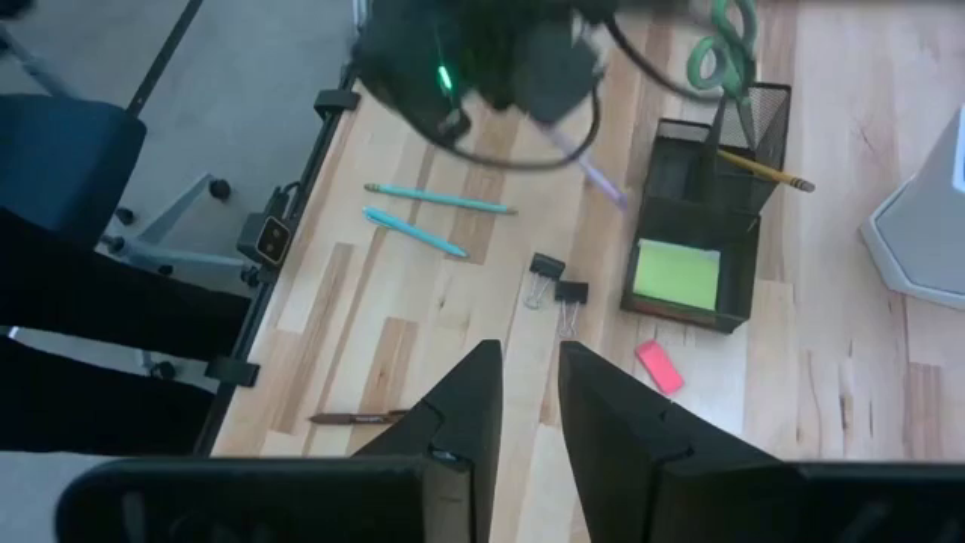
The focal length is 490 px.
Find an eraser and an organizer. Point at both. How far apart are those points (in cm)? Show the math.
Eraser: at (652, 353), depth ≈ 45.9 cm
Organizer: at (704, 196), depth ≈ 48.5 cm
Gap in the image plane ≈ 16.4 cm
Depth gap = 48.5 - 45.9 = 2.6 cm
Straight-line distance = √(gap in the image plane² + depth gap²) = √(16.4² + 2.6²) = 16.6 cm
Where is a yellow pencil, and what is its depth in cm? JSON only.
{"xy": [775, 175], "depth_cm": 39.2}
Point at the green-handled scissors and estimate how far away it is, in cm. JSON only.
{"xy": [729, 46], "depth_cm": 39.7}
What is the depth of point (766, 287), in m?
0.468
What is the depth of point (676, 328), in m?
0.469
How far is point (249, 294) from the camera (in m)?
1.532
